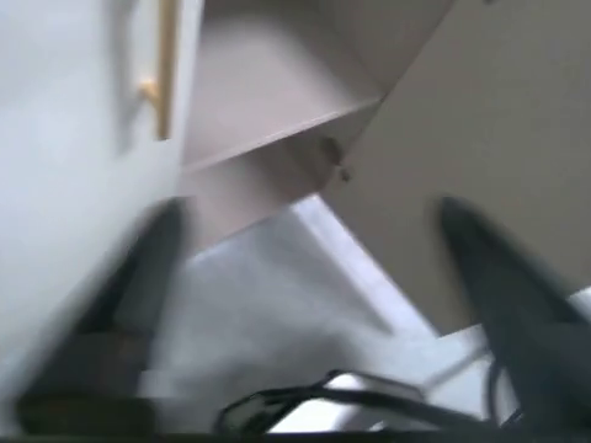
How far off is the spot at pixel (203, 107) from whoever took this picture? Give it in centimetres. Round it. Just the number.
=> 51
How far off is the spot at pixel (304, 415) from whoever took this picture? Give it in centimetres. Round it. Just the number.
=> 56
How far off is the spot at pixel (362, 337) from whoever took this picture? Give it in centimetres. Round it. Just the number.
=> 93
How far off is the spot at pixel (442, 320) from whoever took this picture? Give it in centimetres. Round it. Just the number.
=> 86
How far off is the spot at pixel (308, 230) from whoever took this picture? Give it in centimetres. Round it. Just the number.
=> 96
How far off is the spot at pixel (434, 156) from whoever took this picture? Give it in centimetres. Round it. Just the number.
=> 66
